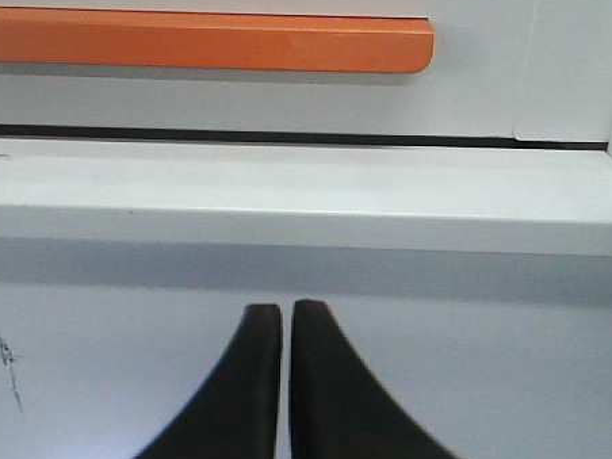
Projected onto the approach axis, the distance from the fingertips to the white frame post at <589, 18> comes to 243 mm.
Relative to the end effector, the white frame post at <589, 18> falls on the right.
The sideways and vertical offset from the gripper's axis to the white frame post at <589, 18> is 156 mm to the right and 28 mm up.
